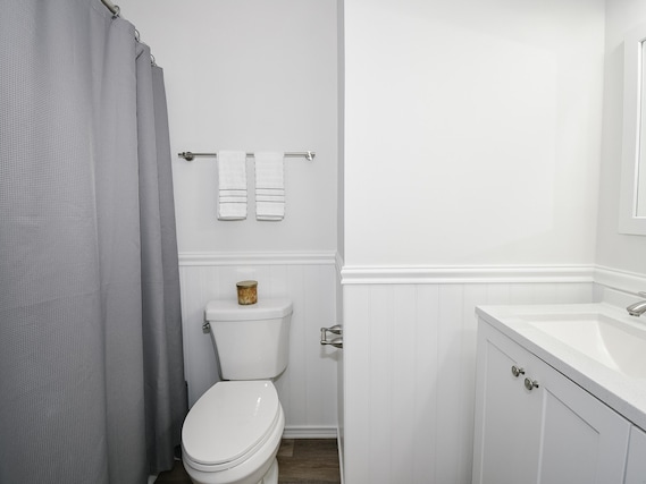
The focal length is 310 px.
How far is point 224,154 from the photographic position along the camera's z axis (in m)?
1.52

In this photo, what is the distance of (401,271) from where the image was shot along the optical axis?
117cm

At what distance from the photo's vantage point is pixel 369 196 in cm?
116

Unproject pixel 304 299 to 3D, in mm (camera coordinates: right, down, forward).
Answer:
(-100, 315, 1666)

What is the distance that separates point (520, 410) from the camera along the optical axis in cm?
84

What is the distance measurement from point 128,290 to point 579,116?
182cm

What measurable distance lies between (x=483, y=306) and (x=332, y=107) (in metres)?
1.18

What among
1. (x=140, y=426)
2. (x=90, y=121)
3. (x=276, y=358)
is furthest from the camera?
(x=276, y=358)

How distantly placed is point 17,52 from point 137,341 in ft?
3.15

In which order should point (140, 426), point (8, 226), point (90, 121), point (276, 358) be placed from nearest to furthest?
point (8, 226), point (90, 121), point (140, 426), point (276, 358)

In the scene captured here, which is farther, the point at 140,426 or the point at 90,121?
the point at 140,426

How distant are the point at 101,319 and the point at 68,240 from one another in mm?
287

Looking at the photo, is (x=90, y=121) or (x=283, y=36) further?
(x=283, y=36)

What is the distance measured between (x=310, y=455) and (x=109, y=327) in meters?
1.18

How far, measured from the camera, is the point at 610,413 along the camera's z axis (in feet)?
1.89

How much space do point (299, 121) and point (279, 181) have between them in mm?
340

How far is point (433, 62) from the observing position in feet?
3.69

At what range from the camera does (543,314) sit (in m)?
0.98

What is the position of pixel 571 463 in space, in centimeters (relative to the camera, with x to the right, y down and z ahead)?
(54, 48, 67)

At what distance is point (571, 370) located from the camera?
663mm

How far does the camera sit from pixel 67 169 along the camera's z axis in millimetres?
893

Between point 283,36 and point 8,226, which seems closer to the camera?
point 8,226

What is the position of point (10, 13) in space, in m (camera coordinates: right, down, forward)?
(-0.76, -0.56, 0.74)
